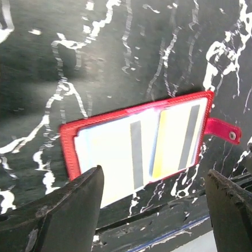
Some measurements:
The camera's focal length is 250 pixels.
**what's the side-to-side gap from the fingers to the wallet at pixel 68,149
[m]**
0.069 m left.

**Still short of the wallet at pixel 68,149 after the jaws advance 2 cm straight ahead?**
Yes.

